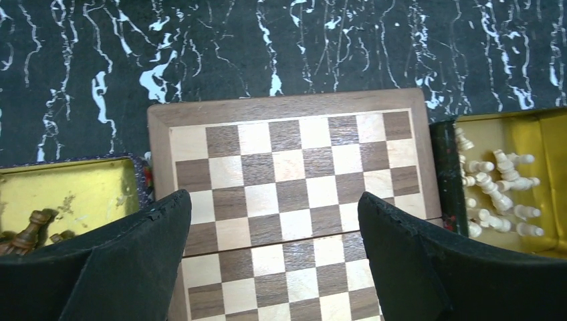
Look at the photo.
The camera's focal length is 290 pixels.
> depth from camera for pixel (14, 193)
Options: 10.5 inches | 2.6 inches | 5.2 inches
10.5 inches
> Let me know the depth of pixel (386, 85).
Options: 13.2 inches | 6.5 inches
13.2 inches
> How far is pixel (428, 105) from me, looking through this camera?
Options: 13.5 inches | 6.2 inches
13.5 inches
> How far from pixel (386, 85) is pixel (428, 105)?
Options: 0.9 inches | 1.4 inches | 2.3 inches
2.3 inches
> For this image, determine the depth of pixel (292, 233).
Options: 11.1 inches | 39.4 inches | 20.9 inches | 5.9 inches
11.1 inches
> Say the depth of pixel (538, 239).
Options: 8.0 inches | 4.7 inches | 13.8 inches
13.8 inches
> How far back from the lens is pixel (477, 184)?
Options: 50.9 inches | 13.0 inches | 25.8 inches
13.0 inches
